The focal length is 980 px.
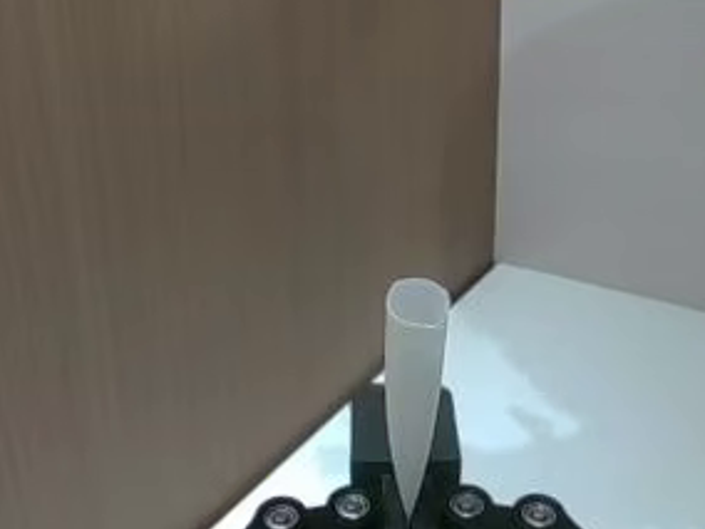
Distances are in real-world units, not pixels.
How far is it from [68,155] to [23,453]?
0.135 m

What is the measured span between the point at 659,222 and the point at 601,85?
0.393ft

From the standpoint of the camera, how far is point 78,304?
0.446 metres

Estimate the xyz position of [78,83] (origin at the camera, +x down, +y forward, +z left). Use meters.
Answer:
(-0.077, 0.413, 0.117)

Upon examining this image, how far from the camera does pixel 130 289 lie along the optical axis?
0.475 meters

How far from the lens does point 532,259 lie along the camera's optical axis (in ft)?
2.823

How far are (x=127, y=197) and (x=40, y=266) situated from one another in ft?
0.185

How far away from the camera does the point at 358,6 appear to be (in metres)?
0.589

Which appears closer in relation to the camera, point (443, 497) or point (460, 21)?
point (443, 497)

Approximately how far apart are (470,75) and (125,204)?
372 mm

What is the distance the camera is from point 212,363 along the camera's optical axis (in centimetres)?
54.8

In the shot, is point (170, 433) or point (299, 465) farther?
point (299, 465)

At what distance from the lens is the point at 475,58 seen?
75.1 cm

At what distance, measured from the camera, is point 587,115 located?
0.770m

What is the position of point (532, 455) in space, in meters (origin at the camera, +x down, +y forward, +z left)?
(0.121, 0.633, -0.115)

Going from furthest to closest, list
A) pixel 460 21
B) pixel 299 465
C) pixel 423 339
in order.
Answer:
pixel 460 21
pixel 299 465
pixel 423 339

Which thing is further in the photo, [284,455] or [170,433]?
[284,455]

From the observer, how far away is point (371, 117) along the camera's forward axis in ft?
2.077

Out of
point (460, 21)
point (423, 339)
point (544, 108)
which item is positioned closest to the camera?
point (423, 339)

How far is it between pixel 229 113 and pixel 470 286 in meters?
0.391

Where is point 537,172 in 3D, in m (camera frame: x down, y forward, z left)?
(-0.078, 0.819, -0.156)

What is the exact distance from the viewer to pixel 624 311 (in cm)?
79.8

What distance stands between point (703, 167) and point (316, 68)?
1.117 feet
